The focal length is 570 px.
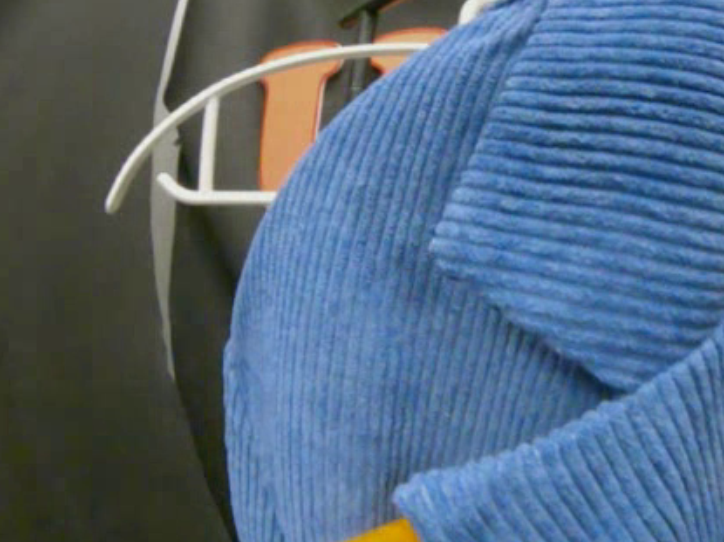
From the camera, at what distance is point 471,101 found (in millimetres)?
112

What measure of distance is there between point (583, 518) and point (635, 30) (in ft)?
0.324

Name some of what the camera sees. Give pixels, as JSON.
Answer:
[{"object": "blue jacket", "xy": [553, 325]}]

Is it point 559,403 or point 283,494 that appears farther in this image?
point 283,494

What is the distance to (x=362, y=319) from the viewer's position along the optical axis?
0.126 metres

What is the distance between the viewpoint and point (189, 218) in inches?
34.43

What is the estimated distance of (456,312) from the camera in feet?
0.374

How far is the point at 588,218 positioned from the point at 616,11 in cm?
4.5

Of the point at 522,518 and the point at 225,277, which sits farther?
the point at 225,277

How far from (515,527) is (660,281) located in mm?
55

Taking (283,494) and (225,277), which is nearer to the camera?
(283,494)

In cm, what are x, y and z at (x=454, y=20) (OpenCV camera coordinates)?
(8.4, -33.7, 60.4)

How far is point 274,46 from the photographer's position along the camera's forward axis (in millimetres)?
752

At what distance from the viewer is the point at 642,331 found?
85 mm

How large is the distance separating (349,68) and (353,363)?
2.091 feet

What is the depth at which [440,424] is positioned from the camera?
11.6 cm

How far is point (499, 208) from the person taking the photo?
100 millimetres

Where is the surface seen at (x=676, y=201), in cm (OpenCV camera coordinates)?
(5.2, -1.4, 8.1)
